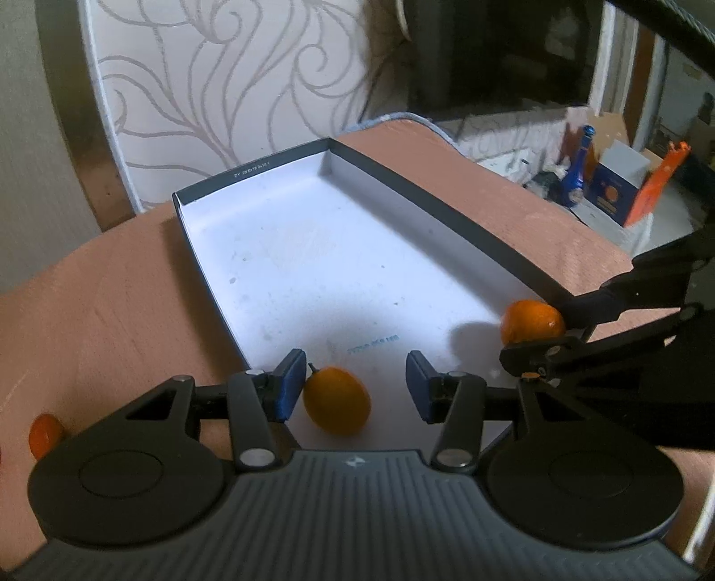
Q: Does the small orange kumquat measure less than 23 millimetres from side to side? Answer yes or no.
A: no
